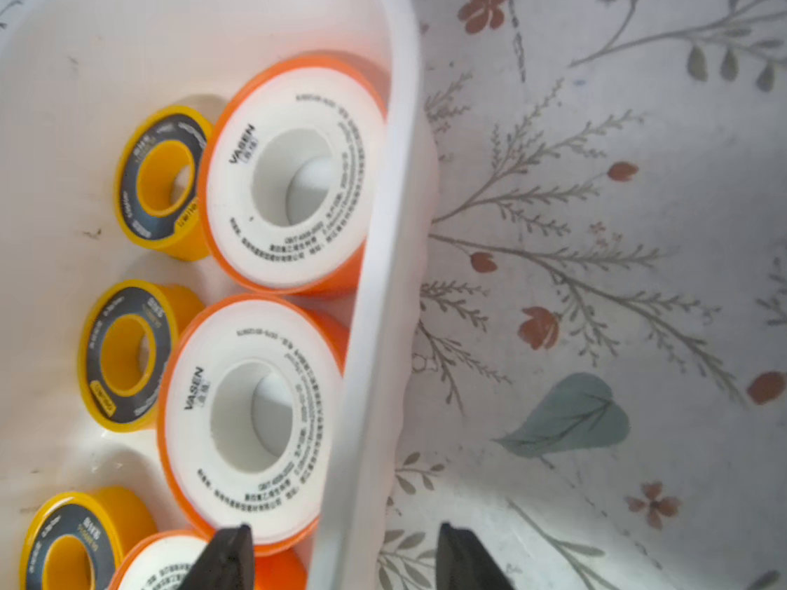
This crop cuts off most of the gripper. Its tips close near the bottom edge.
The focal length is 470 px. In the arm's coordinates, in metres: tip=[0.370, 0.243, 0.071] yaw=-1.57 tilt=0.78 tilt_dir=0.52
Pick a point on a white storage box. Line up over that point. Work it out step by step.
White storage box: pixel (172, 14)
Where the gripper would land: (344, 558)
Error right in the picture ≈ -0.073 m
Error up in the picture ≈ 0.152 m
Picture right, in the arm's axes = (cos(yaw), sin(yaw)) = (cos(-1.57), sin(-1.57)) = (0.001, -1.000)
Picture up, in the arm's axes = (-sin(yaw), cos(yaw)) = (1.000, 0.001)
Move = error right × picture right + error up × picture up = -0.073 × (0.001, -1.000) + 0.152 × (1.000, 0.001) = (0.152, 0.073) m
New position = tip + move = (0.370, 0.243) + (0.152, 0.073) = (0.522, 0.316) m
Length of the move = √(0.152² + 0.073²) = 0.169 m
Lined up already (within 0.02 m)? 0.169 ≥ 0.02, so no
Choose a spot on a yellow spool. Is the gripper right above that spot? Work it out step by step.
Yellow spool: pixel (162, 154)
Where the gripper would land: (344, 558)
Error right in the picture ≈ -0.097 m
Error up in the picture ≈ 0.118 m
Picture right, in the arm's axes = (cos(yaw), sin(yaw)) = (cos(-1.57), sin(-1.57)) = (0.001, -1.000)
Picture up, in the arm's axes = (-sin(yaw), cos(yaw)) = (1.000, 0.001)
Move = error right × picture right + error up × picture up = -0.097 × (0.001, -1.000) + 0.118 × (1.000, 0.001) = (0.118, 0.097) m
New position = tip + move = (0.370, 0.243) + (0.118, 0.097) = (0.488, 0.340) m
Length of the move = √(0.118² + 0.097²) = 0.153 m
Lined up (within 0.02 m)? 0.153 ≥ 0.02, so no
